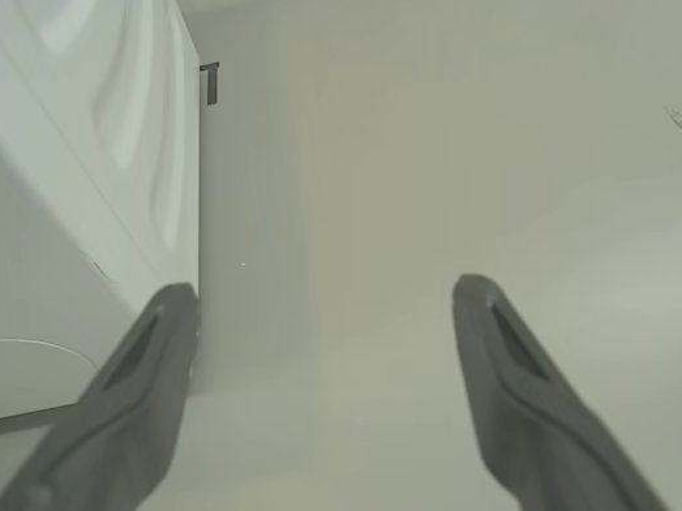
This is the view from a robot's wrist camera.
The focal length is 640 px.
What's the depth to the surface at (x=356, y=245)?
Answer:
21.9 in
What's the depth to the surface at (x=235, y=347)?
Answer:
20.4 in
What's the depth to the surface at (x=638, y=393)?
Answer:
17.3 in
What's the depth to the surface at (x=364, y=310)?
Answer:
20.3 in
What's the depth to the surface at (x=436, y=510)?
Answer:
16.5 in
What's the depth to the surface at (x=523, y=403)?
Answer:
3.3 in
